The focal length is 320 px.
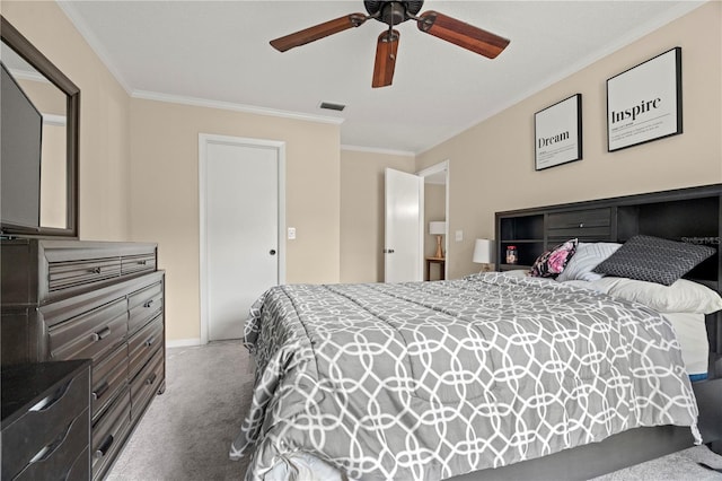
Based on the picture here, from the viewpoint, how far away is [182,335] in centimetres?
333

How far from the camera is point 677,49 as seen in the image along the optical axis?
200cm

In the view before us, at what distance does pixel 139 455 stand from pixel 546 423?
5.88 ft

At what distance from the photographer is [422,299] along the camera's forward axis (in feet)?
5.56

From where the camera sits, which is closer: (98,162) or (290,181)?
(98,162)

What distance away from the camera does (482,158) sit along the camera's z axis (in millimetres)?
3746

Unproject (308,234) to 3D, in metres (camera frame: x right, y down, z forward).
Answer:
(-0.61, -0.07, 3.78)

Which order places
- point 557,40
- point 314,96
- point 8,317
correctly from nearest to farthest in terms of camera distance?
point 8,317 < point 557,40 < point 314,96

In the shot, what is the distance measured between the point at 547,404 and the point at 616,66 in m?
2.53

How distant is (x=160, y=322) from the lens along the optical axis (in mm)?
2188

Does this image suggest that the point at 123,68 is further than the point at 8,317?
Yes

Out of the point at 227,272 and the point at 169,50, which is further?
the point at 227,272

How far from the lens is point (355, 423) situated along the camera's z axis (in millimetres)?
940

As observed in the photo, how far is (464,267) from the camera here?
4039 millimetres

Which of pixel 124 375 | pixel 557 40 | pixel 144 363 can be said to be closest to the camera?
pixel 124 375

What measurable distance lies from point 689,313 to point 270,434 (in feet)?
6.35

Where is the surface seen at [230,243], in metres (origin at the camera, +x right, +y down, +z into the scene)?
(-1.42, 0.03, 3.53)

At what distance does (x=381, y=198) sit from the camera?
17.2 ft

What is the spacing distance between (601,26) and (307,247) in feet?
10.3

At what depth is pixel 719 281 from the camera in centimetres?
165

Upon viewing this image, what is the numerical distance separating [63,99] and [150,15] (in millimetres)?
759

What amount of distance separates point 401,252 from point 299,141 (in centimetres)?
223

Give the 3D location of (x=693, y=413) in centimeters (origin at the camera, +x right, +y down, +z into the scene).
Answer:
(134, 70, 130)
